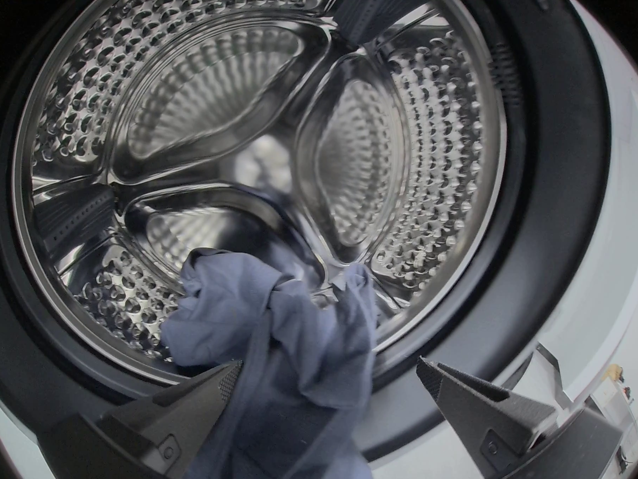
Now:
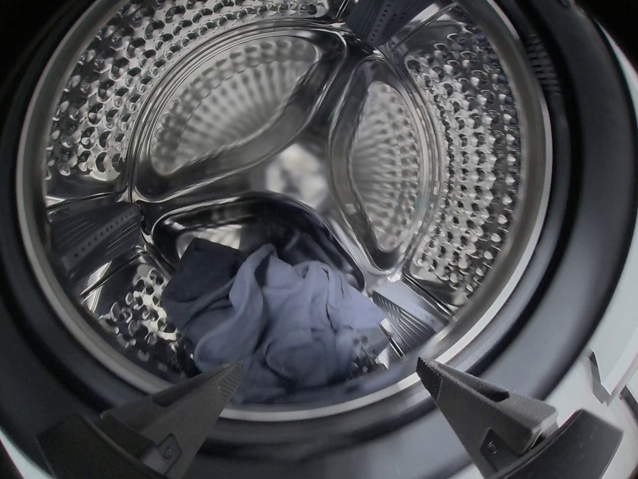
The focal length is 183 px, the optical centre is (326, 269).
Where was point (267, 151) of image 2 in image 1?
[241, 139]
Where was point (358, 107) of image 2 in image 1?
[332, 102]
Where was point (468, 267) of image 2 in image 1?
[423, 267]
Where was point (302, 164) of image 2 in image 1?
[272, 154]
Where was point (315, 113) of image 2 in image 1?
[288, 104]
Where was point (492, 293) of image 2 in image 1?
[429, 293]
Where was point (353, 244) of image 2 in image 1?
[316, 237]
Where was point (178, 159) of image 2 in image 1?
[155, 141]
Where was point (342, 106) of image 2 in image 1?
[317, 100]
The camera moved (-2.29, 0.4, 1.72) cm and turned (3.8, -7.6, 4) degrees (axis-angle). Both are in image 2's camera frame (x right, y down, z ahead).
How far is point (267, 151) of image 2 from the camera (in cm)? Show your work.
In image 1: (241, 139)
Lens distortion: too large to triangulate
Depth by eye ≈ 19.5 cm
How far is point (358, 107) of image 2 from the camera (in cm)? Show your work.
In image 1: (332, 102)
Lens distortion: too large to triangulate
Depth by eye ≈ 20.6 cm
